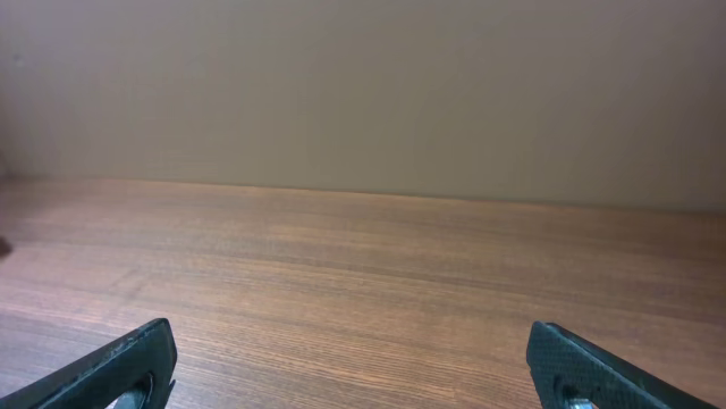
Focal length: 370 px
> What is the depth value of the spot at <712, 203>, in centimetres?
Depth: 52.1 centimetres.
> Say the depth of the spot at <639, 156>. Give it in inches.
Approximately 20.3 inches.
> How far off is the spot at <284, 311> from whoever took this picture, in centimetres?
The camera is 38.4 centimetres from the spot at <284, 311>.
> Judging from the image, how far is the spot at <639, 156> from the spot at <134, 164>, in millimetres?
About 895 millimetres.
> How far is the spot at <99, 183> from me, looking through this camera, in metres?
Looks like 0.764 metres.
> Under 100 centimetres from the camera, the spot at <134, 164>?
Yes
